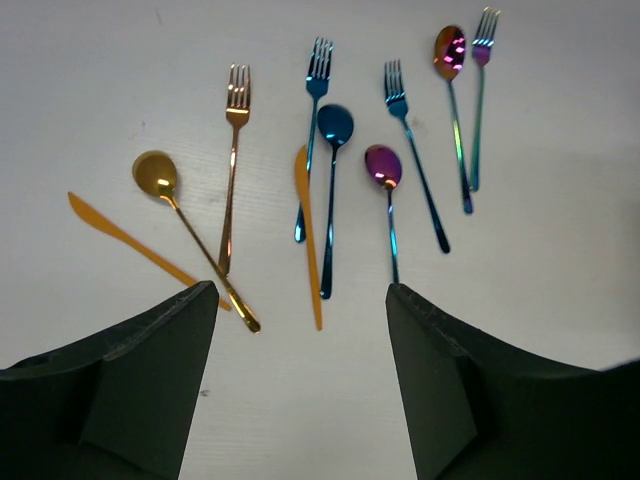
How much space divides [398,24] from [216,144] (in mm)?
247

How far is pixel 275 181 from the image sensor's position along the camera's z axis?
0.398 metres

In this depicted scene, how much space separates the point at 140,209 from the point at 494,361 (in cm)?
36.7

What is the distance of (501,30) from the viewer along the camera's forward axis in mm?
458

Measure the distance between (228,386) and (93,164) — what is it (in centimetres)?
24.9

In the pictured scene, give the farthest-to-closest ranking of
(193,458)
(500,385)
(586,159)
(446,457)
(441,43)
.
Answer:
1. (586,159)
2. (441,43)
3. (193,458)
4. (446,457)
5. (500,385)

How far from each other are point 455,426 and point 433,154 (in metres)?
0.389

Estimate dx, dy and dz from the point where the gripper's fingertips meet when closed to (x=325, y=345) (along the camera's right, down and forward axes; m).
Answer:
(0.015, 0.082, 0.240)

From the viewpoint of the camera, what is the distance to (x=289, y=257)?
39.3cm

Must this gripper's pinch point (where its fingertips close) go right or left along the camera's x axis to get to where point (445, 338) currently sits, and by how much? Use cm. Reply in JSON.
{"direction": "right", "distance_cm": 3.5}

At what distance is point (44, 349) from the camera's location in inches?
13.76

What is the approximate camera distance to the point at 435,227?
0.420 m

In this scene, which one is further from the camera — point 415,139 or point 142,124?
point 415,139

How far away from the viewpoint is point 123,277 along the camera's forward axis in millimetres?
366

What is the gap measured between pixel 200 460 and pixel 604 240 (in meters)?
0.498

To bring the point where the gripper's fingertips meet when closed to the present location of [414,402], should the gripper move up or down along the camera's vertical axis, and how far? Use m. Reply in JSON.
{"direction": "down", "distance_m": 0.027}

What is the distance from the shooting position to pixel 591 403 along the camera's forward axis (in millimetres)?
45

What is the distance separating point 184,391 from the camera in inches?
4.55

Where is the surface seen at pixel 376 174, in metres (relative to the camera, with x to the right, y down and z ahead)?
(0.062, -0.073, 0.400)

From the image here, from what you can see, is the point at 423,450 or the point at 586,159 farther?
the point at 586,159

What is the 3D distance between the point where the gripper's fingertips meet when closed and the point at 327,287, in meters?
0.247

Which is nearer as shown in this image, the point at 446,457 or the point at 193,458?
the point at 446,457

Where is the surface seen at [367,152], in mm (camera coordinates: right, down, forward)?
(54, -98, 410)

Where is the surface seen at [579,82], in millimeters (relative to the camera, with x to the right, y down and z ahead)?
(319, -198, 467)

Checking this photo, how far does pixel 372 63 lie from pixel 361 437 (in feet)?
1.289

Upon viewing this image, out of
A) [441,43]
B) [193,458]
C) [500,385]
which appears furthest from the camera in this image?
[441,43]

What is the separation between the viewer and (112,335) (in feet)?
0.301
